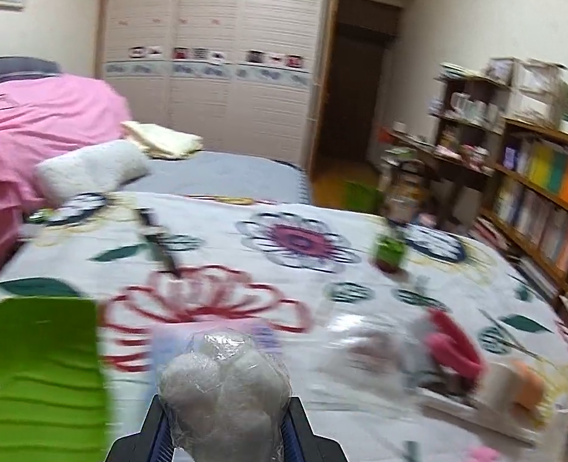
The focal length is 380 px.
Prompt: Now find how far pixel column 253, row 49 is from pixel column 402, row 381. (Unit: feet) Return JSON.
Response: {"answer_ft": 12.3}

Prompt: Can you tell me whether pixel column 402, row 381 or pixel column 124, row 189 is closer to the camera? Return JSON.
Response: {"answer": "pixel column 402, row 381"}

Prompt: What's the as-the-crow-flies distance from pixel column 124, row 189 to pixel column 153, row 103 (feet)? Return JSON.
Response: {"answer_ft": 7.8}

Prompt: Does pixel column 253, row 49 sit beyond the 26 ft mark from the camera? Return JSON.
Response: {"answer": false}

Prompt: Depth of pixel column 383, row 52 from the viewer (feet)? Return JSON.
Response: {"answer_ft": 16.0}

